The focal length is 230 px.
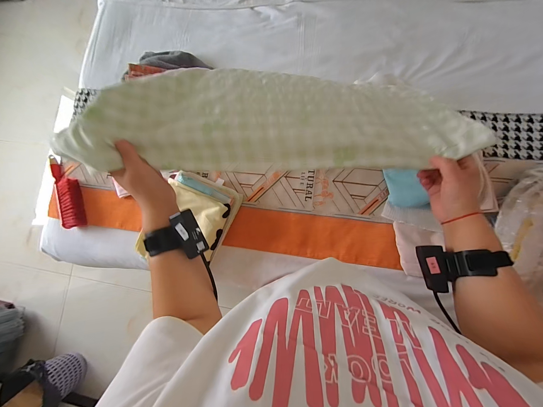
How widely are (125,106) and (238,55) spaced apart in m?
0.59

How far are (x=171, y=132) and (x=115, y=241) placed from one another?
0.61m

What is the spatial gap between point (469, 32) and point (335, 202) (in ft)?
2.12

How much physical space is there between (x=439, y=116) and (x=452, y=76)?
1.284 feet

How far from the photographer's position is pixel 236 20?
83.4 cm

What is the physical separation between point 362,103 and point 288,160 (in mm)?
187

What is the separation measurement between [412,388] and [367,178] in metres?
0.61

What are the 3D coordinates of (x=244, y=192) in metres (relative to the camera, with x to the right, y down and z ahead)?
(-0.086, -0.037, 0.746)

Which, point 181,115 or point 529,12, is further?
point 529,12

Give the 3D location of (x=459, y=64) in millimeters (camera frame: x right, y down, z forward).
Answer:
(542, -400, 663)

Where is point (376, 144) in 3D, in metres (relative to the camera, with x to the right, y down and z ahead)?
(0.173, -0.098, 0.379)

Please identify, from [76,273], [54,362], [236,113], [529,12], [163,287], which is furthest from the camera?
[76,273]

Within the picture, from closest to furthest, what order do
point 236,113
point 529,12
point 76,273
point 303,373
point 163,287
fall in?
point 303,373
point 163,287
point 236,113
point 529,12
point 76,273

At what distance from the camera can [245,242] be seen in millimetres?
721

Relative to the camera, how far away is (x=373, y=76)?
28.03 inches

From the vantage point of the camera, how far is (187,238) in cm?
33.2

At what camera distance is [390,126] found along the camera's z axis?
0.39 meters

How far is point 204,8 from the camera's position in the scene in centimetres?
86.0

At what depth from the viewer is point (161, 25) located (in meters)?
0.89

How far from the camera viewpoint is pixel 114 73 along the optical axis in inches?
34.55

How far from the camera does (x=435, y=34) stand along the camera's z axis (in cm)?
69.1

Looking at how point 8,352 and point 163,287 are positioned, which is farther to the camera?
point 8,352
